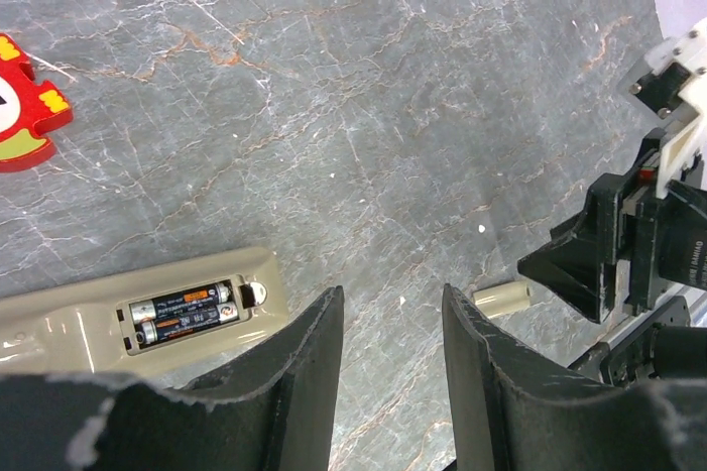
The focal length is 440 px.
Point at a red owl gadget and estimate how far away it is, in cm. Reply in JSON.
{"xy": [16, 110], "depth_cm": 17.8}
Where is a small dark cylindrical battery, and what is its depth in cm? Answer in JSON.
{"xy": [164, 307], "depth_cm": 20.0}
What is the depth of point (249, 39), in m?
0.26
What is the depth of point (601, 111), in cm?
49.0
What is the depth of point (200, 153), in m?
0.23
